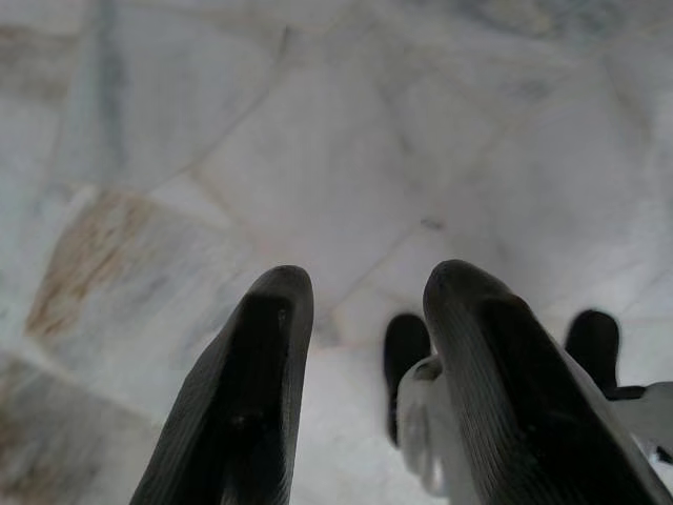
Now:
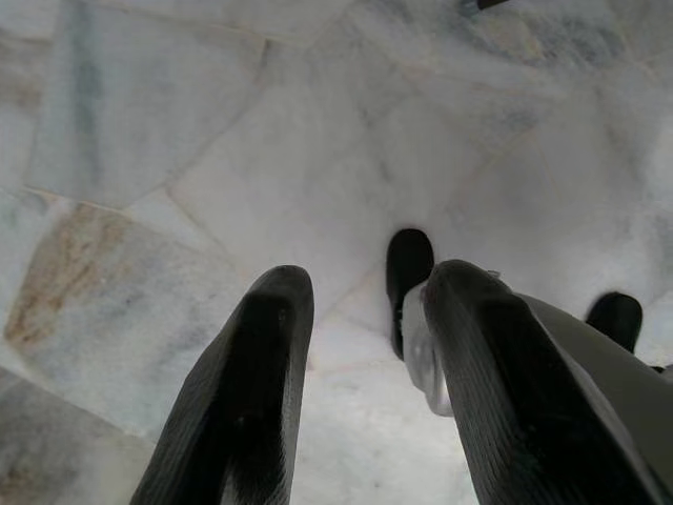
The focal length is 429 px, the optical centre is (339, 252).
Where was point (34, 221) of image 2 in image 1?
[58, 210]
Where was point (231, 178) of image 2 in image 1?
[255, 158]
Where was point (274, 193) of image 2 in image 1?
[298, 170]
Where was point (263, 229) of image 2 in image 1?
[287, 207]
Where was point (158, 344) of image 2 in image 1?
[183, 328]
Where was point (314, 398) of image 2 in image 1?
[345, 375]
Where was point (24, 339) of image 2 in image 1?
[47, 330]
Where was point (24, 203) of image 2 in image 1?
[48, 193]
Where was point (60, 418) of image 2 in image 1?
[83, 410]
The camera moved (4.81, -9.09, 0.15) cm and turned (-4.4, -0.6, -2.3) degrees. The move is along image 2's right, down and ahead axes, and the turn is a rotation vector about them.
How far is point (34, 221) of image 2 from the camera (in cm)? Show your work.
In image 1: (58, 210)
Lens distortion: small
Without the rotation = (58, 210) rotated by (4.4, 0.6, 2.3) degrees = (64, 166)
Disparity in y = 166 - 221 = -55 px
Pixels from centre = 166 - 252 = -86 px
Depth = (focal length × move down - pixels from centre × move ahead) / disparity = (429 × (-9.09) - (-86) × 0.15) / (-55) = (-3899.61 - (-12.9)) / (-55) = -3886.71 / (-55) = 70.7 cm
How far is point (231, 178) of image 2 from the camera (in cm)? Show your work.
In image 1: (255, 158)
Lens distortion: small
Without the rotation = (255, 158) rotated by (4.4, 0.6, 2.3) degrees = (263, 120)
Disparity in y = 120 - 178 = -58 px
Pixels from centre = 120 - 252 = -132 px
Depth = (focal length × move down - pixels from centre × move ahead) / disparity = (429 × (-9.09) - (-132) × 0.15) / (-58) = (-3899.61 - (-19.8)) / (-58) = -3879.81 / (-58) = 66.9 cm
